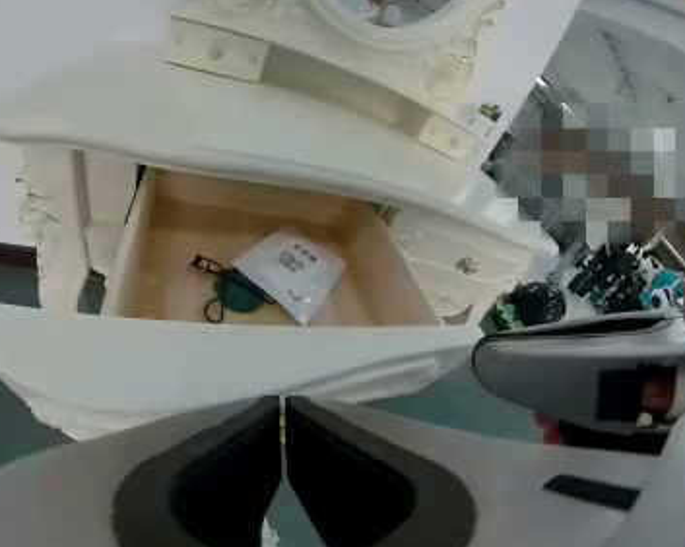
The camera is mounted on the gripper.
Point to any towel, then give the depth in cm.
Not in the image
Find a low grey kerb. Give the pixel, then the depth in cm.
Not in this picture
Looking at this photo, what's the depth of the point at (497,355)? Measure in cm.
13.2
